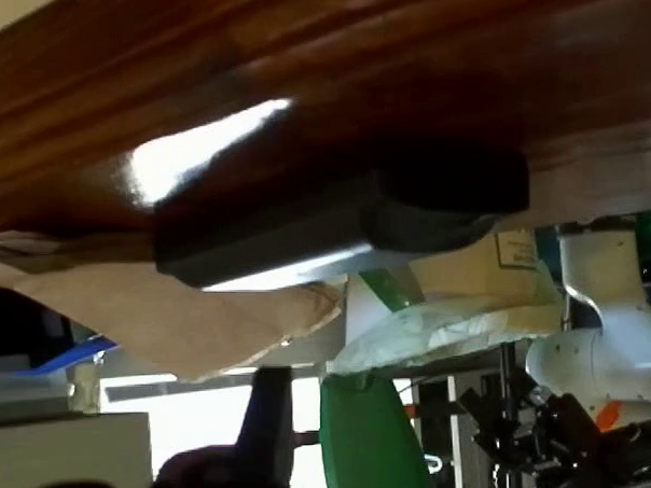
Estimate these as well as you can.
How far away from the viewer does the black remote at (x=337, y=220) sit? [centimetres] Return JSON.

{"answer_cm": 21.9}

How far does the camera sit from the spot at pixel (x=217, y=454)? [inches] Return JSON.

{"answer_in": 4.6}

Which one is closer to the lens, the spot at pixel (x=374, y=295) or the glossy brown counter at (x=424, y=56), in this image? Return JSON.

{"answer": "glossy brown counter at (x=424, y=56)"}

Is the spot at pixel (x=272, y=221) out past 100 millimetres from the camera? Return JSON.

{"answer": true}

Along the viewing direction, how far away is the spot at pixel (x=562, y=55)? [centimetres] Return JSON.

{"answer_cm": 15.7}

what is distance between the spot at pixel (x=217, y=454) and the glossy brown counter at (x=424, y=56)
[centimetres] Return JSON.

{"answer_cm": 8.6}

